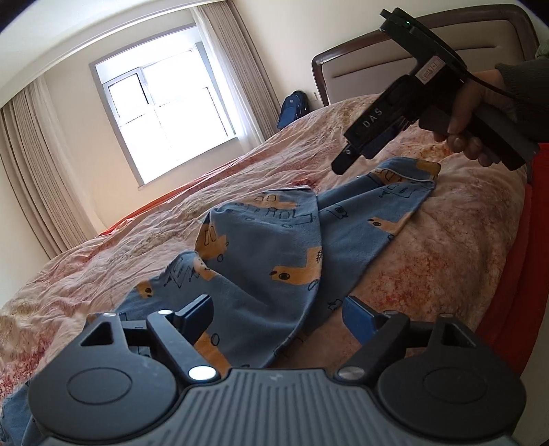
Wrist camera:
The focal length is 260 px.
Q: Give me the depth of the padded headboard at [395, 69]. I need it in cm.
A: 121.0
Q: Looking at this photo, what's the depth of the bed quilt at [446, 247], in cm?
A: 19.0
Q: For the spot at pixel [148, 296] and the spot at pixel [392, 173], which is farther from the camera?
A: spot at pixel [392, 173]
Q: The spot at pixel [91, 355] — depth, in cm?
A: 5.6
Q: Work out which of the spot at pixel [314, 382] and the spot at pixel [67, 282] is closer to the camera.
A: spot at pixel [314, 382]
